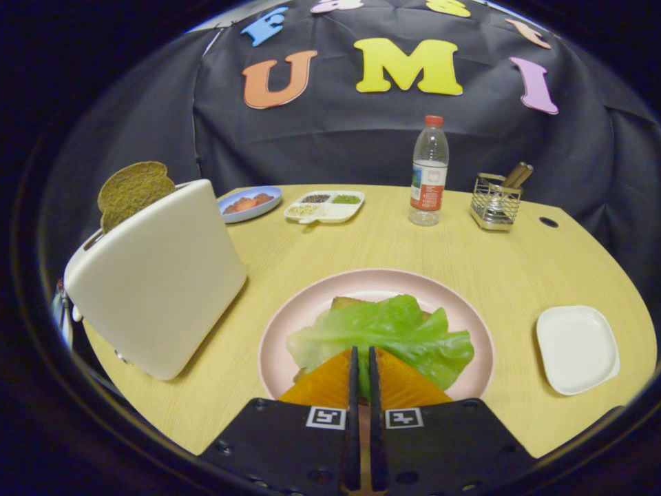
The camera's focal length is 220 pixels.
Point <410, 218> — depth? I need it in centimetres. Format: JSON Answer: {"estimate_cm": 39.7}
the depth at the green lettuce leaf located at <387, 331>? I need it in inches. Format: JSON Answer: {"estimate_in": 5.9}
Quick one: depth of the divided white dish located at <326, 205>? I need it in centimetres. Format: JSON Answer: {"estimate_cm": 45.4}
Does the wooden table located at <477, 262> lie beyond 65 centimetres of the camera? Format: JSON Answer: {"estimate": false}
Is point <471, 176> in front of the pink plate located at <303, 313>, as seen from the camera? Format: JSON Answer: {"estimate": false}
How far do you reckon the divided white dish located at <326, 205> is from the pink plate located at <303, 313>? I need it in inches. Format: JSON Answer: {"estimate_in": 11.6}
